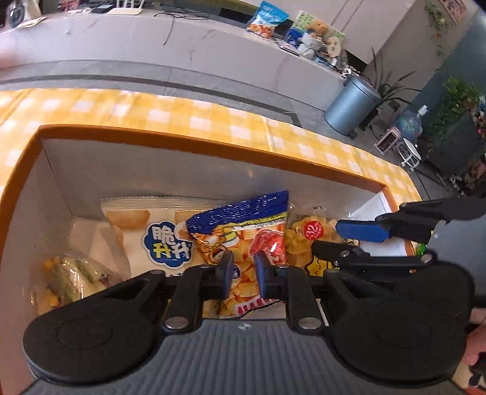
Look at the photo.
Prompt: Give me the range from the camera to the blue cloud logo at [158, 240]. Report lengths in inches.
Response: Approx. 6.1in

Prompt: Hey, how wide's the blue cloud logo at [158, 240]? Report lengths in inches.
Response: Approx. 1.4in

